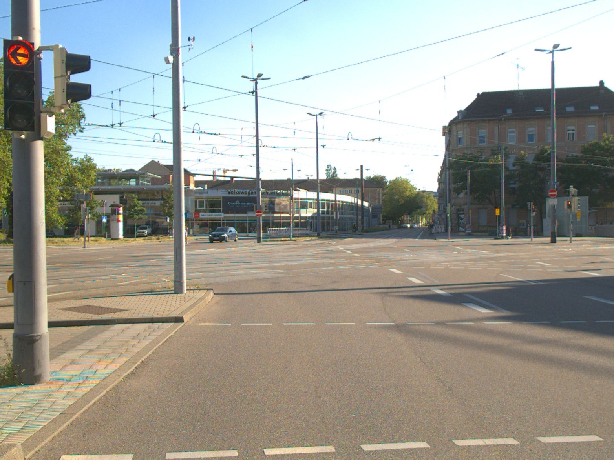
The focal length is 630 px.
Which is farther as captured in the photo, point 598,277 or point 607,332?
point 598,277

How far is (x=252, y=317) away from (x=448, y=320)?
11.2ft

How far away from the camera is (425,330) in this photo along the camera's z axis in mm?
9993

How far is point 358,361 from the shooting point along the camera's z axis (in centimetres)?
746

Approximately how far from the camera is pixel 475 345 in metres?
8.64

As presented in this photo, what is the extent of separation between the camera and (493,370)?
718 centimetres

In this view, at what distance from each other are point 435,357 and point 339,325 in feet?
8.96

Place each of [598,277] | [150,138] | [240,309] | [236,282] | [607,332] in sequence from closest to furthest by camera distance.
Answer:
[607,332] → [240,309] → [236,282] → [598,277] → [150,138]

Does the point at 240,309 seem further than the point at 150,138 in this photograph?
No

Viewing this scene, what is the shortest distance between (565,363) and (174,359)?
4607mm

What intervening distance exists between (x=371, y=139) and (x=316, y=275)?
1358 centimetres

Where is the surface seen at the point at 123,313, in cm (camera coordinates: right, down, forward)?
(-302, 132, 1040)

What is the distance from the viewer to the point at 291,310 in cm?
1226

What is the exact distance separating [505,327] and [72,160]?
240 feet

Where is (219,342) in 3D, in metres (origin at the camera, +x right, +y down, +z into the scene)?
(-1.20, 1.46, 8.64)

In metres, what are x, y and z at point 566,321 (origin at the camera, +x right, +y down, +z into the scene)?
(4.54, 1.52, 11.17)

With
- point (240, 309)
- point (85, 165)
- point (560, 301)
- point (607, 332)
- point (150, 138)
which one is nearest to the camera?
point (607, 332)

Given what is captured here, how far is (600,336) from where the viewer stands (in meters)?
9.62

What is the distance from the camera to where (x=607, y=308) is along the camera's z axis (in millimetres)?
13033

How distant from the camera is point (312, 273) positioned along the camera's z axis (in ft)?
66.6

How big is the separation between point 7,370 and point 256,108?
50.1 meters

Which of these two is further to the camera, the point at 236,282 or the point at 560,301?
the point at 236,282

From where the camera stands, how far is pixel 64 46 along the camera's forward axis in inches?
243
